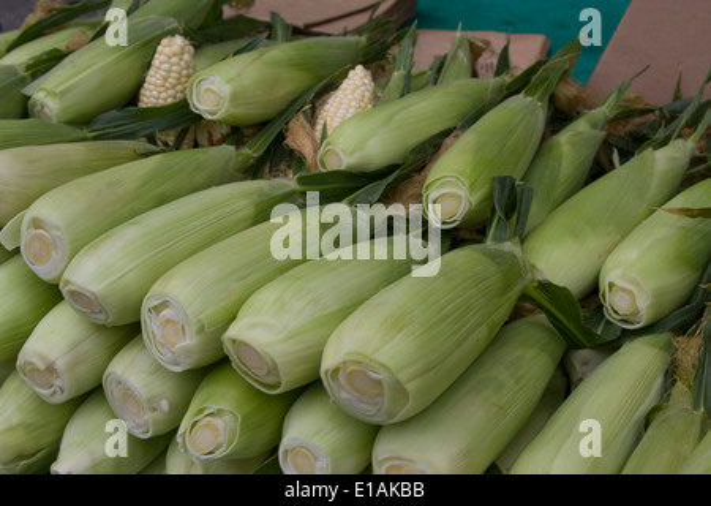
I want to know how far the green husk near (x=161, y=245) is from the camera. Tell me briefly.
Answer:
Approximately 0.875 m.
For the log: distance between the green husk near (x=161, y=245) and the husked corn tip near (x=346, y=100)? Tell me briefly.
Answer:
That's roughly 0.251 m.
